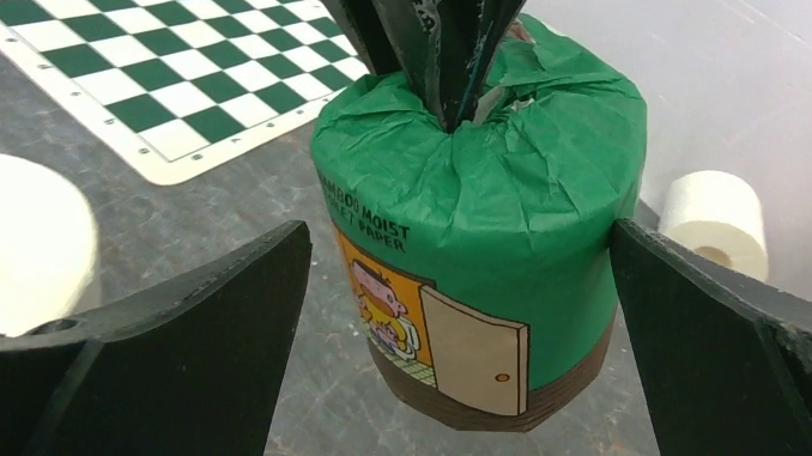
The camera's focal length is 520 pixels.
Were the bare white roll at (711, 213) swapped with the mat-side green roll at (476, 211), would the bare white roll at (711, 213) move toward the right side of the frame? no
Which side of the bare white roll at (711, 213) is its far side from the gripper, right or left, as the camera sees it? right
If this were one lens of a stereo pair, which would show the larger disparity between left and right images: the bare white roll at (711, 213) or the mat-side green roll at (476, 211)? the mat-side green roll
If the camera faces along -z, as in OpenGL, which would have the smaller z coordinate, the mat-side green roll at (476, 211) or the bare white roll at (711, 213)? the bare white roll
